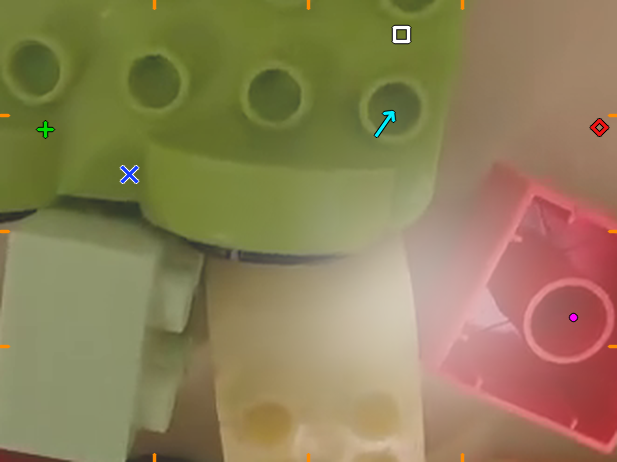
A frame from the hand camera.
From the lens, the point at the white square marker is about 10.2 cm away.
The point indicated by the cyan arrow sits 10.5 cm from the camera.
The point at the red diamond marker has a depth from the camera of 12.7 cm.
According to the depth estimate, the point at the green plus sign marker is 10.5 cm from the camera.
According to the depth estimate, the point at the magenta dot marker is 11.7 cm from the camera.
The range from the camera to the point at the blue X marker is 10.9 cm.
